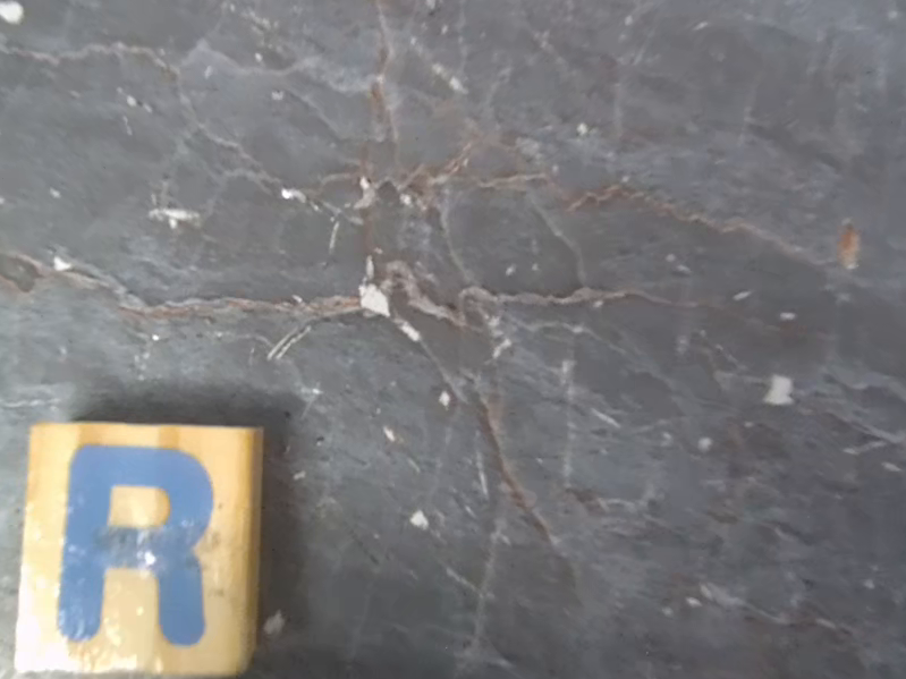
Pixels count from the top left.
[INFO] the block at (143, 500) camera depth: 10 centimeters
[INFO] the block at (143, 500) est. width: 3 centimeters
